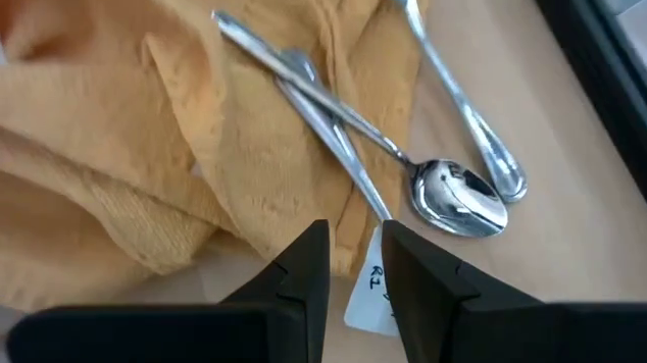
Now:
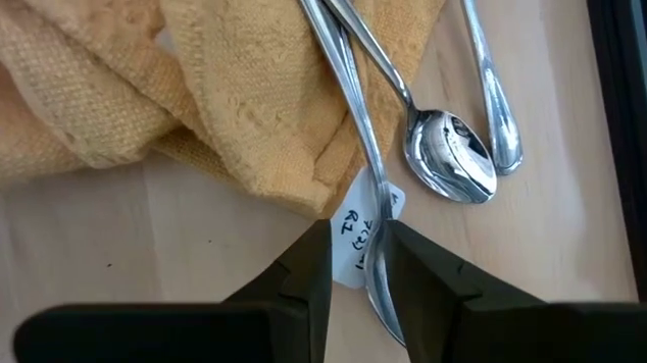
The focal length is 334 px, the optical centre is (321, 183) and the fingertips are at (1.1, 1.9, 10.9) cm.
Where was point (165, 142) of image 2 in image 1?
[212, 242]
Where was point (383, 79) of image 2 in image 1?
[376, 147]
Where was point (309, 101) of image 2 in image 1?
[319, 181]
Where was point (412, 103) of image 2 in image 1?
[408, 159]
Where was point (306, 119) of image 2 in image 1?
[320, 197]
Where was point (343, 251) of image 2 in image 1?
[377, 303]
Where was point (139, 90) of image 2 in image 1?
[186, 212]
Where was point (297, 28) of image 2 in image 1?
[296, 127]
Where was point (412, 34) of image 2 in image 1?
[397, 100]
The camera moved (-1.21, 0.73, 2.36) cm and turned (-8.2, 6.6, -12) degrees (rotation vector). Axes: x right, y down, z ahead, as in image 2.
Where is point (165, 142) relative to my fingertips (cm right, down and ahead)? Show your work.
In image 1: (212, 242)
Lens distortion: small, but the shift is too small to rely on once the turn is undone
Estimated depth ≈ 12.8 cm
Right of the camera = (x - centre x) · depth / focal length = (165 - 321) · 12.8 / 334 = -6.0 cm
Down from the camera = (y - centre y) · depth / focal length = (142 - 183) · 12.8 / 334 = -1.6 cm
Offset = (right, down, depth) - fingertips = (-6.0, -1.6, 12.8) - (1.1, 1.9, 10.9) = (-7.1, -3.5, 1.9) cm
Is that point where the fingertips would close? no
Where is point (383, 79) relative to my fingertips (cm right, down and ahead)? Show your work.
In image 1: (376, 147)
Lens distortion: small
Without the rotation = (376, 147) rotated by (8.2, -6.6, 12) degrees = (349, 107)
Parallax in x = 349 - 383 = -34 px
Pixels from centre = 349 - 321 = 28 px
Depth = (focal length · move right - pixels from centre · move ahead) / parallax = (334 · (-1.21) - 28 · 2.36) / (-34) = (-404.14 - 66.08) / (-34) = -470.22 / (-34) = 13.8 cm
Right of the camera = (x - centre x) · depth / focal length = (383 - 321) · 13.8 / 334 = 2.6 cm
Down from the camera = (y - centre y) · depth / focal length = (79 - 183) · 13.8 / 334 = -4.3 cm
Offset = (right, down, depth) - fingertips = (2.6, -4.3, 13.8) - (1.1, 1.9, 10.9) = (1.5, -6.2, 2.9) cm
Is that point where the fingertips would close? no
